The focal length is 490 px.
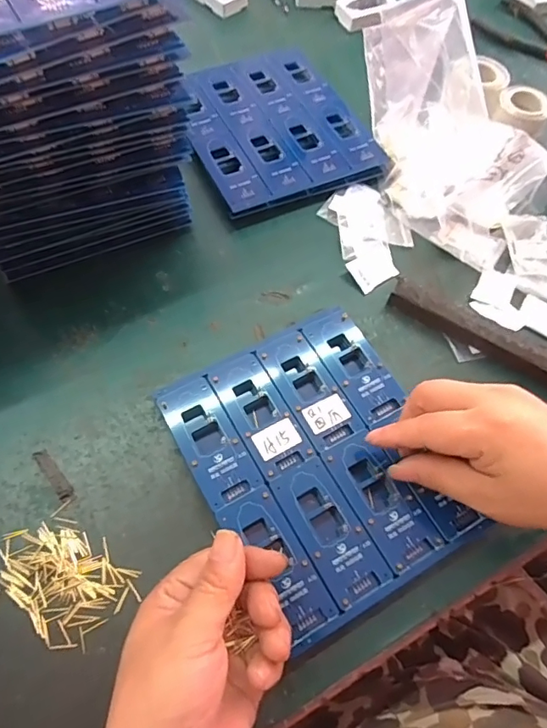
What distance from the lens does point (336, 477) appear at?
1.086 feet

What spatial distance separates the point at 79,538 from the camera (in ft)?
1.024

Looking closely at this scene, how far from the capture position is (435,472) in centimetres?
29.6

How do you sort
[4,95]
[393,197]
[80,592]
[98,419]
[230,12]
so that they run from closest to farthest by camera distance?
[4,95]
[80,592]
[98,419]
[393,197]
[230,12]

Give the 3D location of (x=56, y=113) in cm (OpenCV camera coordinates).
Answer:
(-12.8, -14.8, 28.9)

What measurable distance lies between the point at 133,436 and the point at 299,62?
43.4 cm

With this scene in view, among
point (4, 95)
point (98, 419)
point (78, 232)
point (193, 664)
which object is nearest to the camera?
point (193, 664)

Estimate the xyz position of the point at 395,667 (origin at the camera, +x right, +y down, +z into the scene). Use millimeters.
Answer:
(106, 265, 421)

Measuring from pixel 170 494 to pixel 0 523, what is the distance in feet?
0.367

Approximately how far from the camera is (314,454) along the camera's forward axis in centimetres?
33.7

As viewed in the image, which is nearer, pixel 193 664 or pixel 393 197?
pixel 193 664

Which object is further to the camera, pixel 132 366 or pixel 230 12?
pixel 230 12

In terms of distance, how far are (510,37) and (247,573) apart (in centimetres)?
64.8

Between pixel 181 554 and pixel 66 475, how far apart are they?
9.7cm

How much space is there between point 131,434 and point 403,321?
23.4cm

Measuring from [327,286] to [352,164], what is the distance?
0.133 m

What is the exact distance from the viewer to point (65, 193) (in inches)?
13.85

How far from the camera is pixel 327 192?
0.464 m

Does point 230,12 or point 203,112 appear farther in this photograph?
point 230,12

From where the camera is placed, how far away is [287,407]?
1.149ft

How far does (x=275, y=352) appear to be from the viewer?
37.0 centimetres

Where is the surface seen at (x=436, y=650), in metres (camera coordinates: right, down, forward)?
(0.151, 0.267, 0.452)

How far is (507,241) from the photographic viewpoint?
1.445ft
